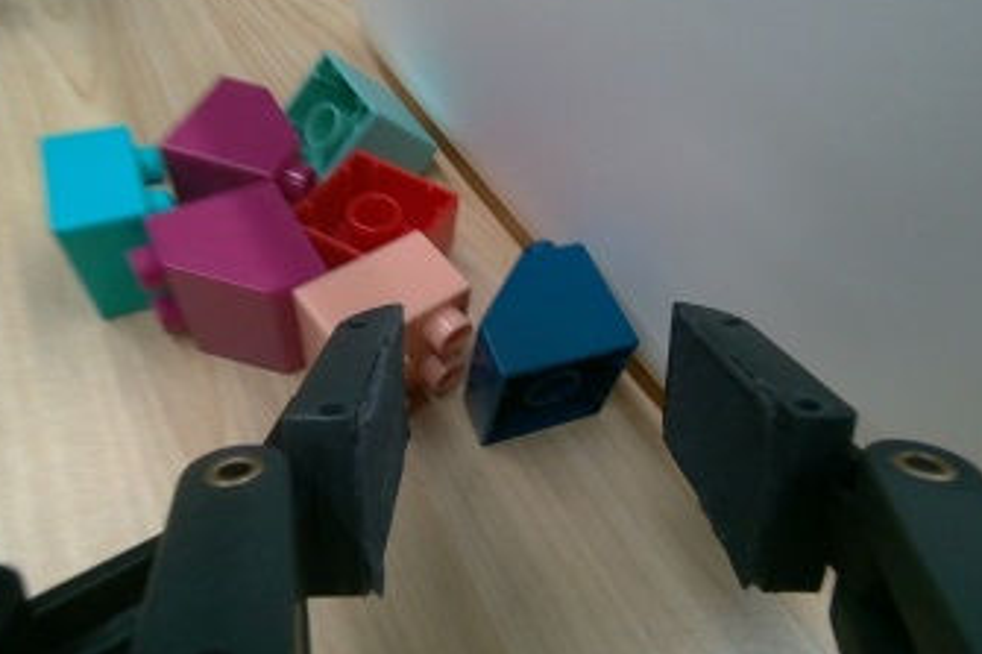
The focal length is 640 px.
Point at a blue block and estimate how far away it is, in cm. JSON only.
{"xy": [546, 341], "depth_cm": 13.2}
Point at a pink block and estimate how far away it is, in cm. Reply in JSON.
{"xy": [376, 277], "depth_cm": 13.3}
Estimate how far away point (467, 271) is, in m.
0.180
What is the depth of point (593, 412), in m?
0.155
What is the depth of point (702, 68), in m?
0.105
